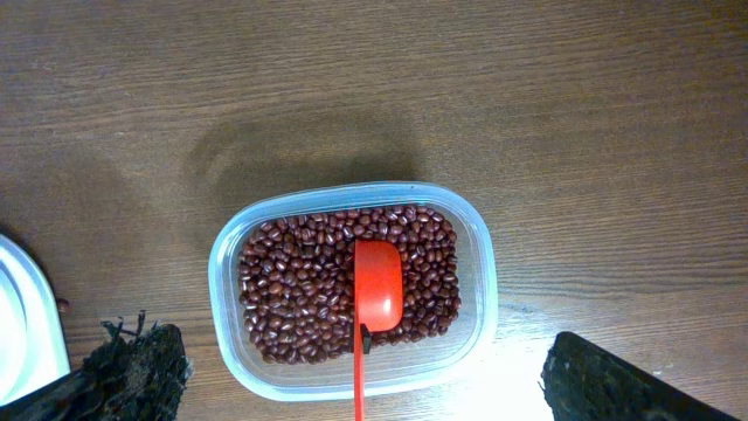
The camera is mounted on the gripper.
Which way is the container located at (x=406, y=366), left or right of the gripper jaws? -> right
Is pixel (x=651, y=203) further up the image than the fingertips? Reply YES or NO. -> YES
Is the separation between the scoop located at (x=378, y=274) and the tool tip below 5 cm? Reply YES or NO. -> NO
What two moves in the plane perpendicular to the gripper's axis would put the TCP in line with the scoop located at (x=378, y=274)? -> 0.4 cm to the right, 5.5 cm down
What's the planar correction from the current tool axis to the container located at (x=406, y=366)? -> 2.1 cm to the right, 10.8 cm down
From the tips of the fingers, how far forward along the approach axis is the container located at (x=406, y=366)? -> 9.5 cm
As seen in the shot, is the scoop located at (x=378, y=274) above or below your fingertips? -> above
